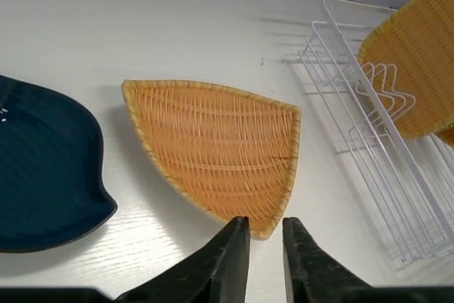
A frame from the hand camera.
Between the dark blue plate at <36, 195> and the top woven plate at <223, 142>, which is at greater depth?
The top woven plate
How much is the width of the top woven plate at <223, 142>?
18.0 centimeters
